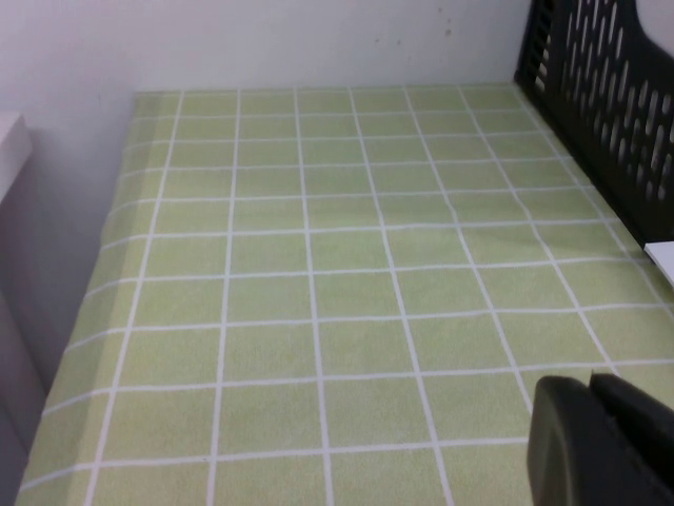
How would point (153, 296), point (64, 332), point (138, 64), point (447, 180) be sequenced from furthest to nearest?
point (64, 332) > point (138, 64) > point (447, 180) > point (153, 296)

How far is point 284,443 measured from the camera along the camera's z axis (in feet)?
0.930

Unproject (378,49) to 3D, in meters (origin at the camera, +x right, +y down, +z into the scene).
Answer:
(0.034, -0.185, 0.565)

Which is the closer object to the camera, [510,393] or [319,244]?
[510,393]

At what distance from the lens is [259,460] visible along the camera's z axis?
277 millimetres

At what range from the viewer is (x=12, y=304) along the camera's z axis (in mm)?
709

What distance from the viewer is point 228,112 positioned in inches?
21.18

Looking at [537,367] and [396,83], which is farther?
[396,83]

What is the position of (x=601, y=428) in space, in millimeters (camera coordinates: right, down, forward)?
(37, 24, 92)

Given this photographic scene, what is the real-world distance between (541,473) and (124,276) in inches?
12.07

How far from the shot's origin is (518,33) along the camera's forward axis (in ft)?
1.858

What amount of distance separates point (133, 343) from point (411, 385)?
14.3 centimetres

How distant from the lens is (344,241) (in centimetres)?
40.0

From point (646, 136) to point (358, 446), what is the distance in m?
0.266

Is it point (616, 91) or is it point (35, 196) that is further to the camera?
point (35, 196)

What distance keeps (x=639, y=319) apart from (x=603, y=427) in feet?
0.944

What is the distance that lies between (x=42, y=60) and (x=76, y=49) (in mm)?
31

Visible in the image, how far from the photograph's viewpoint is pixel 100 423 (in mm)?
290

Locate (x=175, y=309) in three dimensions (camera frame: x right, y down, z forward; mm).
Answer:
(-89, 27, 350)

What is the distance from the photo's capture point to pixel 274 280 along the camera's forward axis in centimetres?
36.9

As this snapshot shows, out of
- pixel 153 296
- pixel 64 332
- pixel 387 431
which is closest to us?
pixel 387 431

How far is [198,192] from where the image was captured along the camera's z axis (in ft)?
1.448

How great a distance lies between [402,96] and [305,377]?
0.334m
